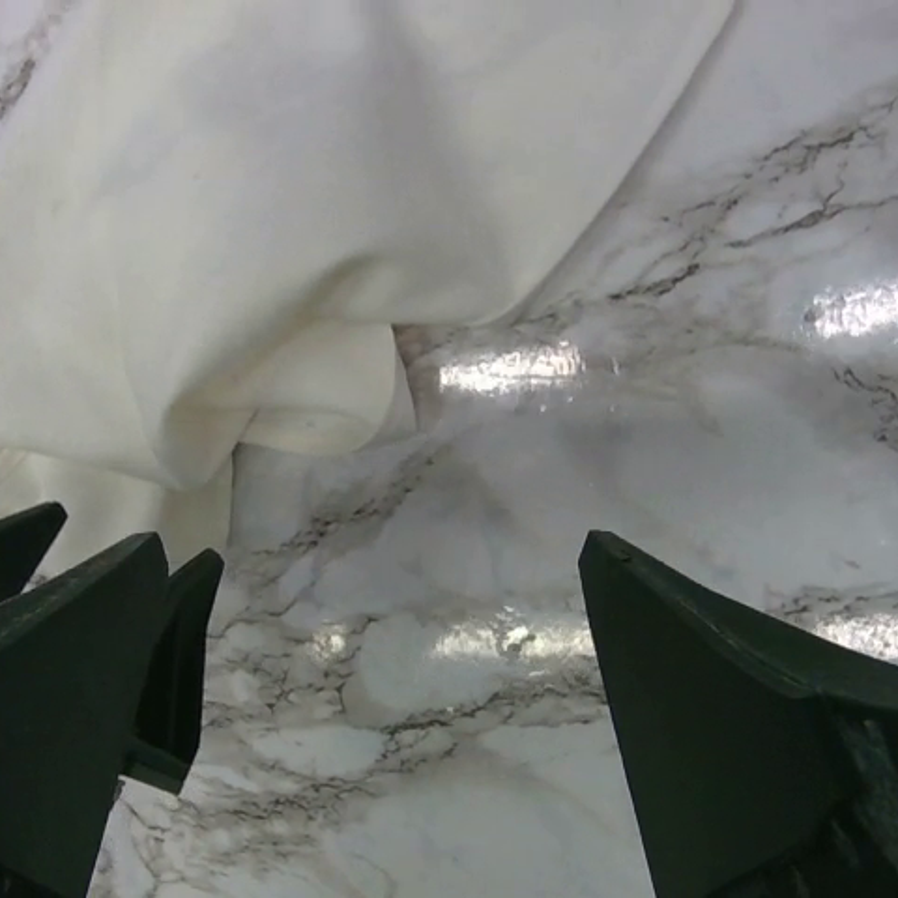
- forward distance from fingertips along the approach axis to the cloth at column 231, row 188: 0.155 metres
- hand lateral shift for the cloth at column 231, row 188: left 0.052 metres
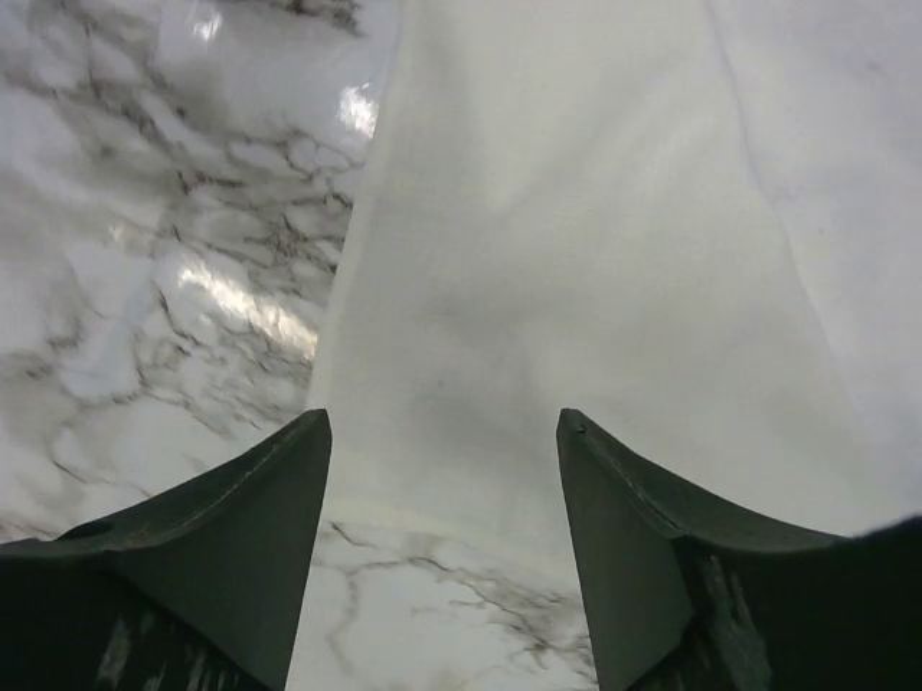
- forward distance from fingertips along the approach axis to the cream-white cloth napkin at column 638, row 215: 0.097 metres
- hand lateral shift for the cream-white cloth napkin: right 0.073 metres
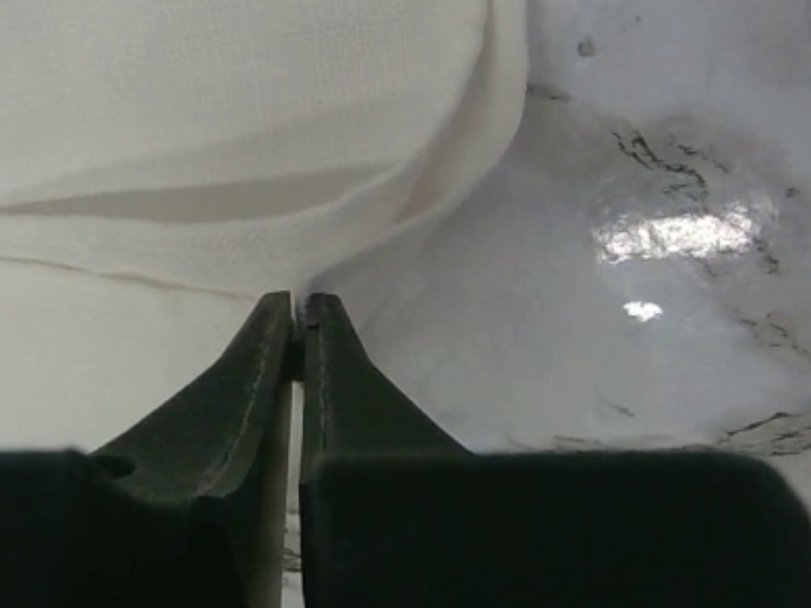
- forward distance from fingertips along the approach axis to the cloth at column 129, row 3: 0.062 metres
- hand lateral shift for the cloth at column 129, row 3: left 0.037 metres
